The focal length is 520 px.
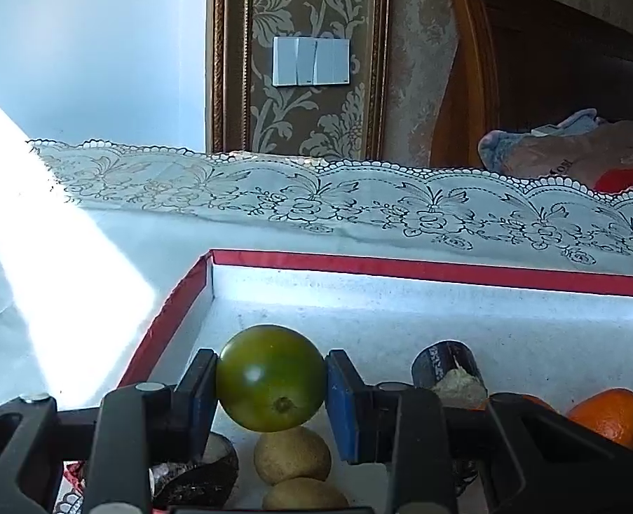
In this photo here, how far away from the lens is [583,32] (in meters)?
1.535

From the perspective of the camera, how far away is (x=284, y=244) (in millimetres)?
419

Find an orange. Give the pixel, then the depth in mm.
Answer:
(612, 419), 196 mm

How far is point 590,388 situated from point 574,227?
0.282 meters

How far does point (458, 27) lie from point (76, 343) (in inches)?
48.80

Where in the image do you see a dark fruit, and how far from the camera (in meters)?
(444, 363), 0.237 meters

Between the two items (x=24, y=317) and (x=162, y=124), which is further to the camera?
(x=162, y=124)

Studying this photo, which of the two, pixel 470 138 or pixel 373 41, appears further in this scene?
pixel 470 138

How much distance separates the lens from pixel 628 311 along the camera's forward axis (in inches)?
12.99

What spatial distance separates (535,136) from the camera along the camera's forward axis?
1.298m

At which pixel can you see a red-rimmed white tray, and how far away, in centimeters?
(416, 269), 32.6 centimeters

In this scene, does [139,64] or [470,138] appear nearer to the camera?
[139,64]

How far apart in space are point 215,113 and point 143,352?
0.675 m

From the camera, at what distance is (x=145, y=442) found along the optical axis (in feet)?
0.263

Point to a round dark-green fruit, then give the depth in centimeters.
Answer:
(269, 377), 13.6 centimeters

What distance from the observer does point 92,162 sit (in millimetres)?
581

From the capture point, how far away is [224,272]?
32.3 centimetres

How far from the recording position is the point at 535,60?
4.244ft

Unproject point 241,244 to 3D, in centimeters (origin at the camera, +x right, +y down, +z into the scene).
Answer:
(-5.9, -1.0, 41.1)

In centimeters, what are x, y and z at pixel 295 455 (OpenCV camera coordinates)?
(-0.7, 7.6, 19.1)

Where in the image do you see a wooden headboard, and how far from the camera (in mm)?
(542, 65), 1323 mm

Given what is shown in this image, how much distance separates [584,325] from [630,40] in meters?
2.232
